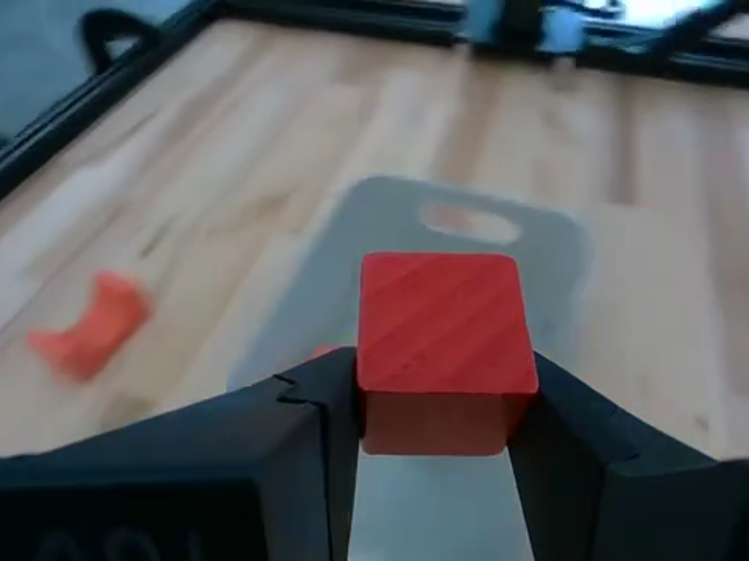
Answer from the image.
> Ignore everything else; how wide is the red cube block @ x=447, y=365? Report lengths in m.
About 0.03 m, judging by the image.
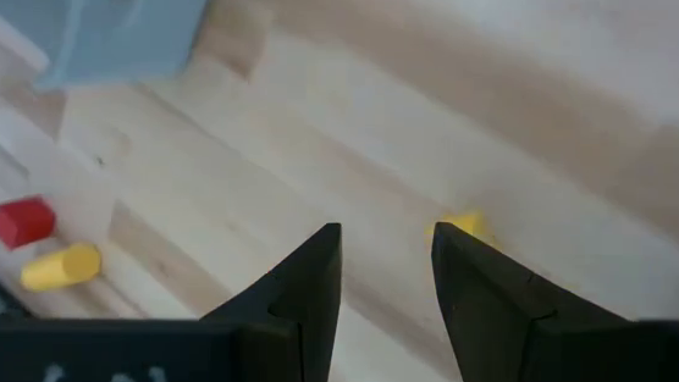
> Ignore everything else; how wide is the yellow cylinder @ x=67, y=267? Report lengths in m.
About 0.03 m, judging by the image.
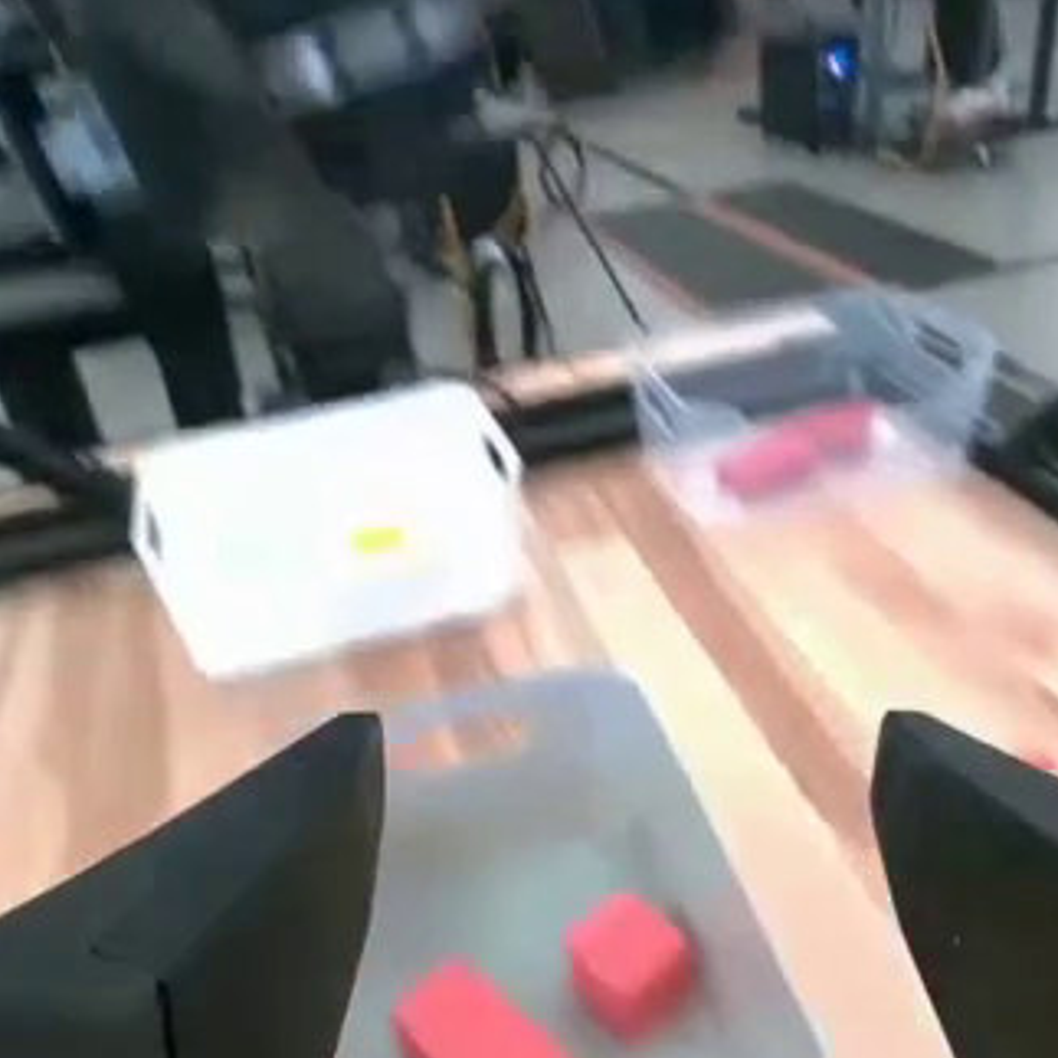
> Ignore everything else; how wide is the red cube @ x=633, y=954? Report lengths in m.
About 0.04 m, judging by the image.
